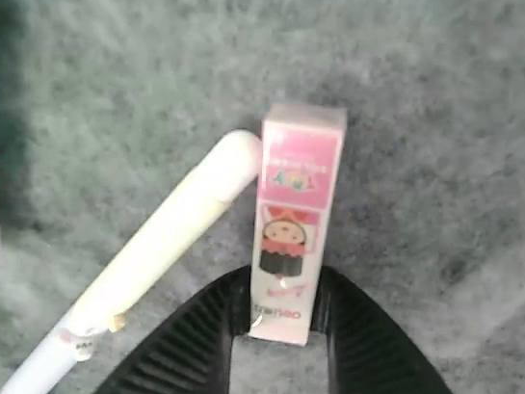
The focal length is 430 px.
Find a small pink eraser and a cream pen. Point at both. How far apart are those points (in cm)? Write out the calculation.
Small pink eraser: pixel (294, 222), depth ≈ 9.5 cm
Cream pen: pixel (150, 266), depth ≈ 10.9 cm
Difference in the image plane ≈ 3.8 cm
Depth difference = 10.9 - 9.5 = 1.4 cm
Straight-line distance = √(difference in the image plane² + depth difference²) = √(3.8² + 1.4²) = 4.0 cm
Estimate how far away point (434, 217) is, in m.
0.106
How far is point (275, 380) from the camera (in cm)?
13.8
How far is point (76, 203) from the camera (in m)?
0.112
